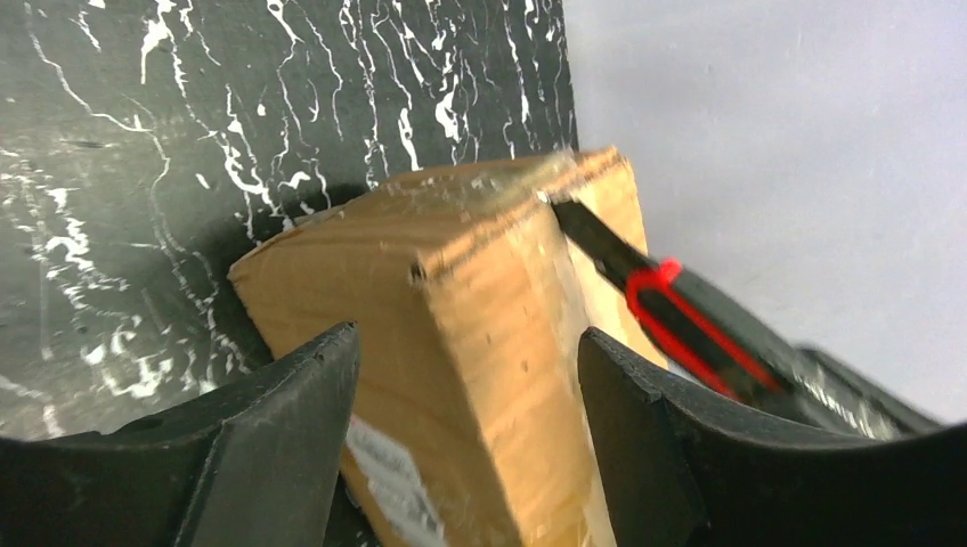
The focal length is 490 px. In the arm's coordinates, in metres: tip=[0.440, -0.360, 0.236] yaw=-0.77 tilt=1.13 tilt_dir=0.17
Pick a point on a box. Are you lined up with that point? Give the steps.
Box: pixel (441, 261)
Going straight down, the gripper lands at: (433, 331)
Gap right in the image ≈ 0.002 m
Gap up in the image ≈ 0.023 m
Image right, in the arm's axes = (cos(yaw), sin(yaw)) = (cos(-0.77), sin(-0.77)) = (0.718, -0.696)
Image up, in the arm's axes = (-sin(yaw), cos(yaw)) = (0.696, 0.718)
Move = gap right × image right + gap up × image up = 0.002 × (0.718, -0.696) + 0.023 × (0.696, 0.718) = (0.017, 0.015) m
New position = tip + move = (0.440, -0.360) + (0.017, 0.015) = (0.457, -0.345) m
Distance to move = √(0.017² + 0.015²) = 0.023 m
Lined up (within 0.02 m)? 0.023 ≥ 0.02, so no
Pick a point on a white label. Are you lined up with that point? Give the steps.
White label: pixel (384, 458)
Going straight down, the gripper lands at: (433, 331)
Gap right in the image ≈ 0.050 m, ignoring height (the point only appears left of the landing spot because of the viewpoint)
Gap up in the image ≈ -0.081 m
Image right, in the arm's axes = (cos(yaw), sin(yaw)) = (cos(-0.77), sin(-0.77)) = (0.718, -0.696)
Image up, in the arm's axes = (-sin(yaw), cos(yaw)) = (0.696, 0.718)
Move = gap right × image right + gap up × image up = 0.050 × (0.718, -0.696) + (-0.081) × (0.696, 0.718) = (-0.020, -0.093) m
New position = tip + move = (0.440, -0.360) + (-0.020, -0.093) = (0.420, -0.453) m
Distance to move = √((-0.020)² + (-0.093)²) = 0.095 m
Lined up (within 0.02 m)? 0.095 ≥ 0.02, so no
